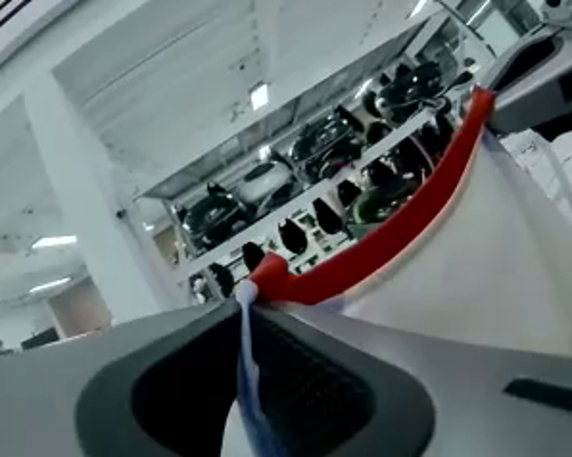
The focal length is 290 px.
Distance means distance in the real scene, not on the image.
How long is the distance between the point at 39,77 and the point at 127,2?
2.034ft

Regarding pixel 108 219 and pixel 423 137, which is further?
pixel 423 137

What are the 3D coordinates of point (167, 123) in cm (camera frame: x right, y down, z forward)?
(-127.7, -110.7, 280.6)

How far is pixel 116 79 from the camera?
1.72 metres

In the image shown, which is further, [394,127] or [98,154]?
[394,127]

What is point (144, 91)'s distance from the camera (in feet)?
6.76

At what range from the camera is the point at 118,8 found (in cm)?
101.3

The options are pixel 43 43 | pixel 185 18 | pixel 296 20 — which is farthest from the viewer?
pixel 296 20

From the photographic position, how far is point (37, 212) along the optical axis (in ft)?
8.73

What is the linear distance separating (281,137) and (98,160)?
111.5 cm

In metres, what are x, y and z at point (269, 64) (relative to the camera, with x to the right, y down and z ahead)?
(-0.129, -1.676, 2.649)

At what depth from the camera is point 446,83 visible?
4.158ft

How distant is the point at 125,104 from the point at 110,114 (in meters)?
0.16

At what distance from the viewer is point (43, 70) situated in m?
1.00

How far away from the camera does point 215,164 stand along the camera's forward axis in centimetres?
166.9

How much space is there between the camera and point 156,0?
1049 millimetres

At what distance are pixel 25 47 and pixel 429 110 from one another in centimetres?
216.5

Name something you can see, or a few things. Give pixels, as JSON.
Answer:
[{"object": "red band", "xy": [394, 219]}]
